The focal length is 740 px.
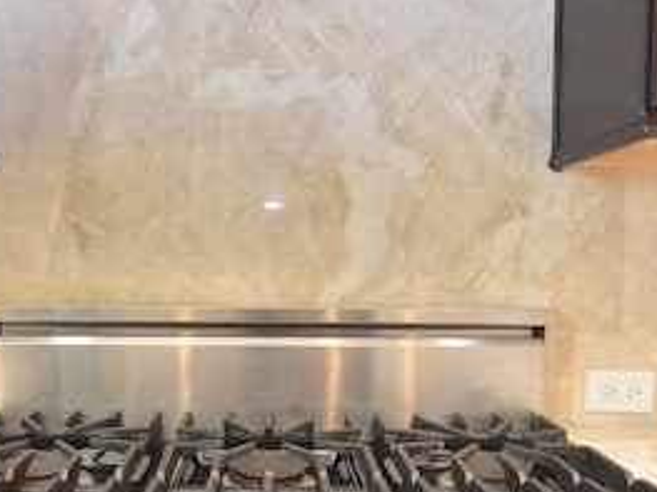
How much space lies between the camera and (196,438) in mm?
1159

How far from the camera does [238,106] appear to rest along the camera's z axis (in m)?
1.35

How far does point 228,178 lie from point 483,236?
1.58 feet

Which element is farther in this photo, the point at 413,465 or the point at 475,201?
the point at 475,201

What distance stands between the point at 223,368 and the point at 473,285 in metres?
0.48

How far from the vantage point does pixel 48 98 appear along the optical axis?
52.0 inches

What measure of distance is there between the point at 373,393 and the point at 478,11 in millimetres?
716

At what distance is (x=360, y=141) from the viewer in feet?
4.50

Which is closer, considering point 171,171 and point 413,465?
point 413,465

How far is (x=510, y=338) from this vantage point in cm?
135

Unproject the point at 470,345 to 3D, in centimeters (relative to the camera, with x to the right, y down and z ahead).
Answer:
(25, 18, 133)

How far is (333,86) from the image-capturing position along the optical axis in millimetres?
1369

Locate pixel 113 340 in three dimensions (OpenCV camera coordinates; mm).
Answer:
(-382, 169, 1279)

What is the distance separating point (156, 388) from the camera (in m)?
1.28

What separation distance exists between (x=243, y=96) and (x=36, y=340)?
0.57 meters

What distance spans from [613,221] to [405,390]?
0.50 m

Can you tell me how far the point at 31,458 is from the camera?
3.40 feet

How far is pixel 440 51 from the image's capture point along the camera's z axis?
1382mm

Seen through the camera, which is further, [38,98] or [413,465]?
[38,98]

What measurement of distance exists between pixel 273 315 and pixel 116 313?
0.28 meters

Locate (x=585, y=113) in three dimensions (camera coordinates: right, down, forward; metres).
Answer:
(0.41, -0.21, 1.24)
